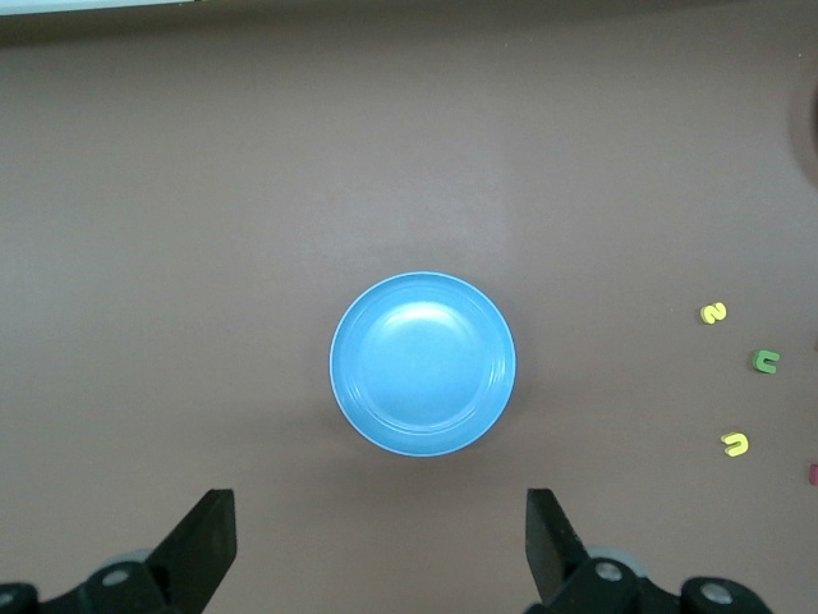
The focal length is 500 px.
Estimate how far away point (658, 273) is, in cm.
55.2
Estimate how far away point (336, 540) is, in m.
0.554
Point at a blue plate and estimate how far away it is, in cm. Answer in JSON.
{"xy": [422, 354], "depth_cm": 54.2}
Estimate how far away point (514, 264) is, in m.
0.550
